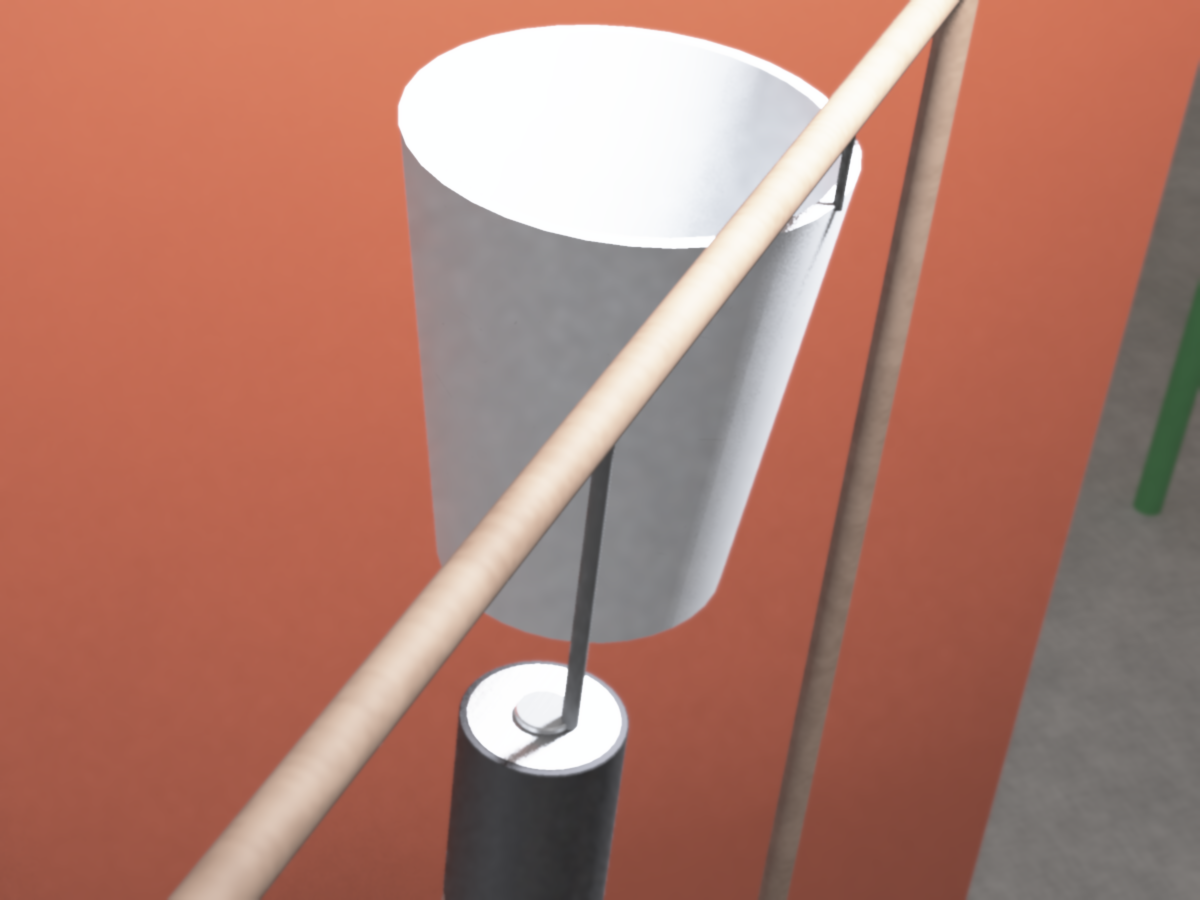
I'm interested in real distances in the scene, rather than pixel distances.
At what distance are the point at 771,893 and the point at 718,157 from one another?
0.22 metres

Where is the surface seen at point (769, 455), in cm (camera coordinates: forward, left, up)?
(80.9, -5.9, -0.2)

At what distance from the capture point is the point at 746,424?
439 mm

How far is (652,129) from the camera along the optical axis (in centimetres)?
47.2

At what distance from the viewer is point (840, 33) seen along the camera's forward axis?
71.6 centimetres

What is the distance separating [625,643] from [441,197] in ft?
1.45

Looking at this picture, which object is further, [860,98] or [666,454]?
[666,454]

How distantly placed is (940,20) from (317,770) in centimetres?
23.4

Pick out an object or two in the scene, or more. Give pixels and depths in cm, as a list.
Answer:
- cup (586, 294): 40.4 cm

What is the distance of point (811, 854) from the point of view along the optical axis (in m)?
0.95

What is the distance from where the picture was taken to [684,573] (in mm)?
459

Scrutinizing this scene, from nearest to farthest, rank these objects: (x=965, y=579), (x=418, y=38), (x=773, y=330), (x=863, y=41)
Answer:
(x=773, y=330)
(x=418, y=38)
(x=863, y=41)
(x=965, y=579)

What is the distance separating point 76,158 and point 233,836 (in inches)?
16.86

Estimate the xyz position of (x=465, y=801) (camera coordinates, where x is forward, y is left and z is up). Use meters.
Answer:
(0.354, 0.020, -0.054)

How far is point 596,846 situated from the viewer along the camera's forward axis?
358mm

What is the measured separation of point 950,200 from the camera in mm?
773

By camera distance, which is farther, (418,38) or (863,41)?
(863,41)

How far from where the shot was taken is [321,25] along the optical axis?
0.64 metres
